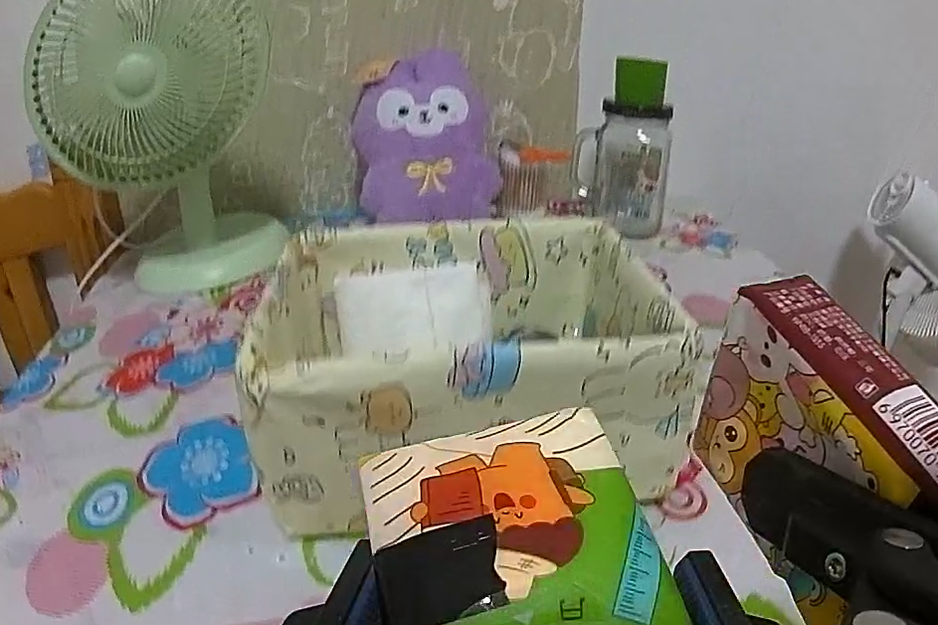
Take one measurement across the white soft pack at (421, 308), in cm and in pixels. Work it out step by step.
True span ≈ 9.1 cm
Edges: (337, 316), (489, 302)
Span in pixels = √((489 − 337)² + (316 − 302)²) = 153 px
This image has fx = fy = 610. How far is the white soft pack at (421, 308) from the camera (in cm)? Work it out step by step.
Distance = focal length × true span ÷ span in pixels = 610 × 9.1 ÷ 153 = 36.3 cm
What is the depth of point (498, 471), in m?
0.116
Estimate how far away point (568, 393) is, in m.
0.254
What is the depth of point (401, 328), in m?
0.349
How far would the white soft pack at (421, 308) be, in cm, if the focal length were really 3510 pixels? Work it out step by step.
Distance = focal length × true span ÷ span in pixels = 3510 × 9.1 ÷ 153 = 208.8 cm
